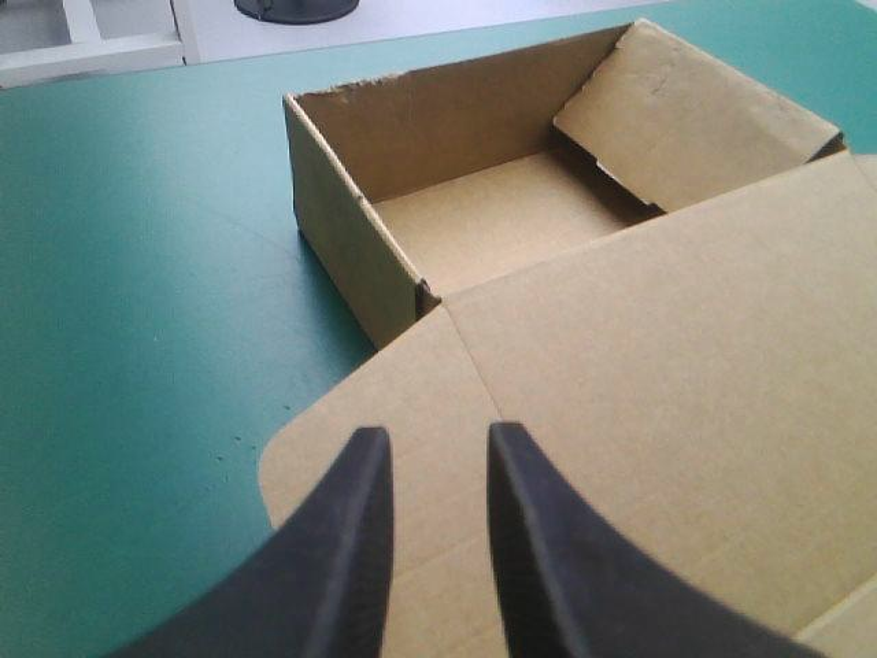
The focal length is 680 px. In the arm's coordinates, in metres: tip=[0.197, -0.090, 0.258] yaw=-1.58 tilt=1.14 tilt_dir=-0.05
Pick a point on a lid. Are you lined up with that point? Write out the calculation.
Lid: at (658, 357)
Going straight down, the gripper lands: below the picture
Error right in the picture ≈ 0.095 m
Error up in the picture ≈ 0.106 m
Picture right, in the arm's axes = (cos(yaw), sin(yaw)) = (cos(-1.58), sin(-1.58)) = (-0.009, -1.000)
Picture up, in the arm's axes = (-sin(yaw), cos(yaw)) = (1.000, -0.009)
Move = error right × picture right + error up × picture up = 0.095 × (-0.009, -1.000) + 0.106 × (1.000, -0.009) = (0.105, -0.096) m
Target = tip + move = (0.197, -0.090) + (0.105, -0.096) = (0.302, -0.186) m
Length of the move = √(0.105² + (-0.096)²) = 0.142 m
Lined up (within 0.02 m)? 0.142 ≥ 0.02, so no
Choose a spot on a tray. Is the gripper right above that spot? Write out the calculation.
Tray: at (466, 221)
Going straight down, the gripper lands: below the picture
Error right in the picture ≈ 0.043 m
Error up in the picture ≈ 0.320 m
Picture right, in the arm's axes = (cos(yaw), sin(yaw)) = (cos(-1.58), sin(-1.58)) = (-0.009, -1.000)
Picture up, in the arm's axes = (-sin(yaw), cos(yaw)) = (1.000, -0.009)
Move = error right × picture right + error up × picture up = 0.043 × (-0.009, -1.000) + 0.320 × (1.000, -0.009) = (0.320, -0.046) m
Target = tip + move = (0.197, -0.090) + (0.320, -0.046) = (0.517, -0.136) m
Length of the move = √(0.320² + (-0.046)²) = 0.323 m
Lined up (within 0.02 m)? 0.323 ≥ 0.02, so no
